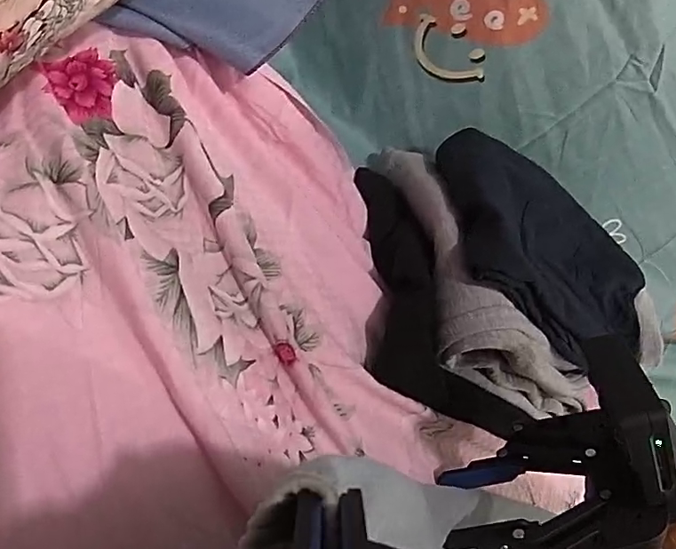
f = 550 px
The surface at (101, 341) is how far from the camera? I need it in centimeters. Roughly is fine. 21
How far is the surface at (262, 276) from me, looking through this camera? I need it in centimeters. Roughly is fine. 30
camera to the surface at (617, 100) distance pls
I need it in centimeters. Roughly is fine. 49
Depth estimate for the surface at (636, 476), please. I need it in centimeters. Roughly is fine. 25
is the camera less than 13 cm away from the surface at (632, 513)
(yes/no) no
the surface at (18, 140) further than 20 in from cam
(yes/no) no
